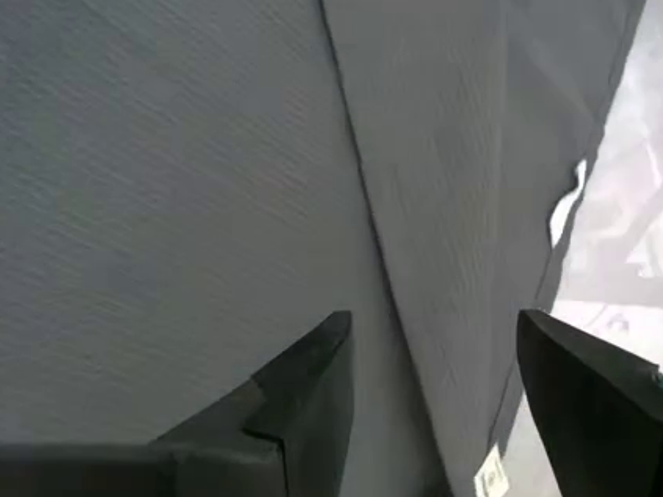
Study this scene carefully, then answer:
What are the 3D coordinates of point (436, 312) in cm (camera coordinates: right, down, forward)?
(5.4, 3.3, 25.5)

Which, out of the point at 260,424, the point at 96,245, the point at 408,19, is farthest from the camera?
the point at 408,19

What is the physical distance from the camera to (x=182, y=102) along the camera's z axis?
0.193m

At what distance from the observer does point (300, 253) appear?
216mm

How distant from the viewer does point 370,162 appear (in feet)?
0.765

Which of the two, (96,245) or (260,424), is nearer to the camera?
(260,424)

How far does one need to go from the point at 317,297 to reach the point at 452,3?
169 mm

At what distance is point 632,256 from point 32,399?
37.2cm

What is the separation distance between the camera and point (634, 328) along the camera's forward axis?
0.357 m

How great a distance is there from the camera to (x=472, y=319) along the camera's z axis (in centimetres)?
26.8

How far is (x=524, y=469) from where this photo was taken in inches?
11.44

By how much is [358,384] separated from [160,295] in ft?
0.314

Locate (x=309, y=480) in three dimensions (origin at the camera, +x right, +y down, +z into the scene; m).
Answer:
(-0.003, 0.033, 0.072)

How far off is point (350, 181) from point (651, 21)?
0.318m

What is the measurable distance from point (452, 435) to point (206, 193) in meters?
0.174

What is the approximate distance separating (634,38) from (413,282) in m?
0.279

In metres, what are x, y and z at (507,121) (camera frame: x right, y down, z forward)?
(0.101, -0.073, 0.283)

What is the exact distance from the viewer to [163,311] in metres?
0.189

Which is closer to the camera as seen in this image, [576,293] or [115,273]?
[115,273]

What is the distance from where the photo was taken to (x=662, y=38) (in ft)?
1.251

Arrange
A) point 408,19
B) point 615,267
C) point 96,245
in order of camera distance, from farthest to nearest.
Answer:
point 615,267
point 408,19
point 96,245

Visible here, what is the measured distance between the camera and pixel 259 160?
208 millimetres

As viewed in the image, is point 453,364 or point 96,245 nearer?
point 96,245
